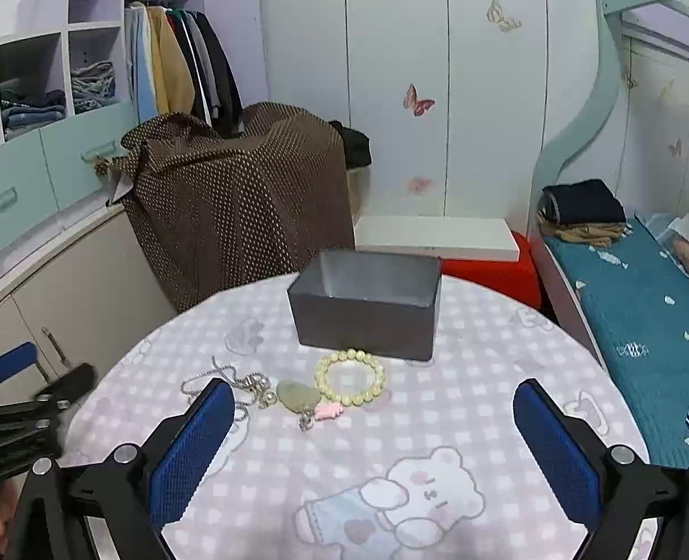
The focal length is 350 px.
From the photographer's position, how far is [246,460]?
0.252 m

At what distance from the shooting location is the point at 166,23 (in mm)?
820

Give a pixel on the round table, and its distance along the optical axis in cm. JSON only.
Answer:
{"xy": [485, 397], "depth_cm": 28.0}

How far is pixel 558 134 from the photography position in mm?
1122

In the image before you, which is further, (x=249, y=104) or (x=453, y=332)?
(x=249, y=104)

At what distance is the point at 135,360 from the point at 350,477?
0.997ft

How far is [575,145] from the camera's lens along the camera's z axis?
1104mm

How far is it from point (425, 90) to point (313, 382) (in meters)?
1.255

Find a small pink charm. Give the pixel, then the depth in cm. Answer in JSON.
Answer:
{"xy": [329, 411], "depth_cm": 28.6}

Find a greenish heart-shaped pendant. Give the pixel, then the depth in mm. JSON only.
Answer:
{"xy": [297, 397], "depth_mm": 300}

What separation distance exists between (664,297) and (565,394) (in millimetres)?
910

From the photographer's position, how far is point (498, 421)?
0.255 metres

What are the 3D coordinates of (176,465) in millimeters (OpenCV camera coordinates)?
(-42, 45, 69)

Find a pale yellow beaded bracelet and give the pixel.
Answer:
(350, 377)

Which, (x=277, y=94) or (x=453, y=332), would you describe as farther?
(x=277, y=94)

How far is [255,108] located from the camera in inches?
48.38

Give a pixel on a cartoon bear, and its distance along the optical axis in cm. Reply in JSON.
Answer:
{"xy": [402, 514], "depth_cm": 20.1}

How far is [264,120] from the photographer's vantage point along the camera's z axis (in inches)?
46.04

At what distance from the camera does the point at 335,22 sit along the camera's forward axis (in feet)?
3.631

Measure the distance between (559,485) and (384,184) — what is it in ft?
4.786

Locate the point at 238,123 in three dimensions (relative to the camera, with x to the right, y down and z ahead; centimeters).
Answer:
(-44.5, -64.0, 128.0)

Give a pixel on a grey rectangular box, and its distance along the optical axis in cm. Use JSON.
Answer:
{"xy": [367, 306], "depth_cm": 31.4}

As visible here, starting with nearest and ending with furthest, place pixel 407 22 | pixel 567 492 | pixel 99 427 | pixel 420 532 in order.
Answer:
pixel 567 492
pixel 420 532
pixel 99 427
pixel 407 22
